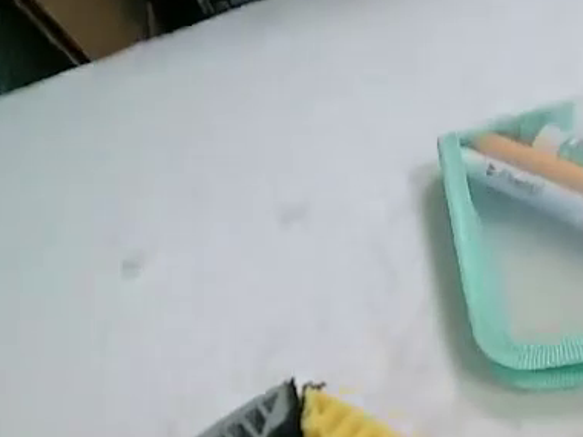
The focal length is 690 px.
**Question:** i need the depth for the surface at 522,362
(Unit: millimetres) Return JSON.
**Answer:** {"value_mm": 243}

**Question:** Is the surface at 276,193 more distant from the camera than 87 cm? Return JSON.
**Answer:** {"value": false}

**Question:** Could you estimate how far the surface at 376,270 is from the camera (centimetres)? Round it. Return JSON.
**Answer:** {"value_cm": 31}

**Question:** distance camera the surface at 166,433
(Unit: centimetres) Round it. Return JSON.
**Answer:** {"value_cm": 29}

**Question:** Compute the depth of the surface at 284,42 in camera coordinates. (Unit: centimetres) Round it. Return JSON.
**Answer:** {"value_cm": 45}

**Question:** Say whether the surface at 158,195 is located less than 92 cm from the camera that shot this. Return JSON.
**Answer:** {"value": true}

